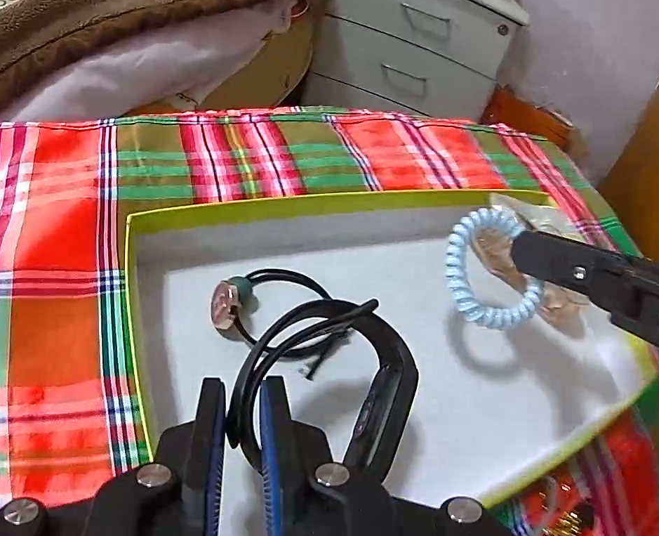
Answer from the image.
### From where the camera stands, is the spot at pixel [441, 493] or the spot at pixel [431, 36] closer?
spot at pixel [441, 493]

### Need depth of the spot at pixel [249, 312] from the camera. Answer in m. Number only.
0.191

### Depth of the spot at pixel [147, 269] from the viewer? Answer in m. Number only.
0.185

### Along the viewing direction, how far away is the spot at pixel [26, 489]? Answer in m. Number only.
0.113

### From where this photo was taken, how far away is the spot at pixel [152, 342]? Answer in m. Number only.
0.166

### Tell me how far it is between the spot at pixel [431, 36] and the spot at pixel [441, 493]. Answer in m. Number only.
0.834

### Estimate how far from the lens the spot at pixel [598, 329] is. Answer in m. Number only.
0.254

